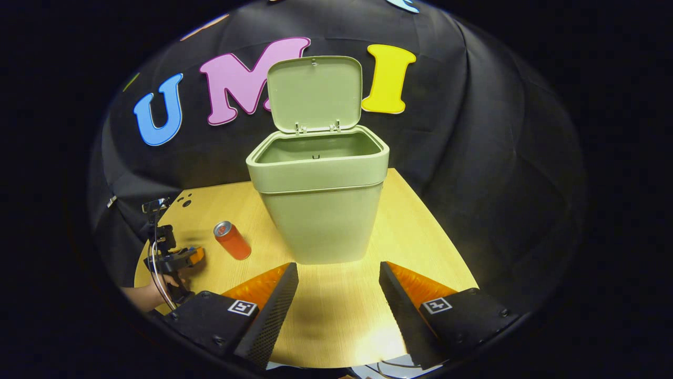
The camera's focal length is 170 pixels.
**Question:** Can you tell me which is farther away, the spot at pixel (371, 280) or the spot at pixel (211, 126)?
1) the spot at pixel (371, 280)
2) the spot at pixel (211, 126)
**Answer:** 2

**Question:** Can you tell me which is farther away, the spot at pixel (433, 273) or the spot at pixel (393, 82)?
1) the spot at pixel (433, 273)
2) the spot at pixel (393, 82)
**Answer:** 2

**Question:** Can you tell me which is farther away, the spot at pixel (385, 250) or the spot at pixel (394, 112)?
1) the spot at pixel (385, 250)
2) the spot at pixel (394, 112)
**Answer:** 2

**Question:** Is the spot at pixel (326, 173) less than 33 centimeters away from where the picture was taken?
1) Yes
2) No
**Answer:** 1

**Question:** Calculate the distance from the spot at pixel (394, 112) to the spot at pixel (326, 173).
1) 89.5 centimeters
2) 335.6 centimeters
3) 46.2 centimeters
4) 173.3 centimeters
**Answer:** 3

**Question:** how far the spot at pixel (211, 126) from the spot at pixel (393, 82)
1) 111.0 centimeters
2) 353.9 centimeters
3) 62.2 centimeters
4) 198.2 centimeters
**Answer:** 3

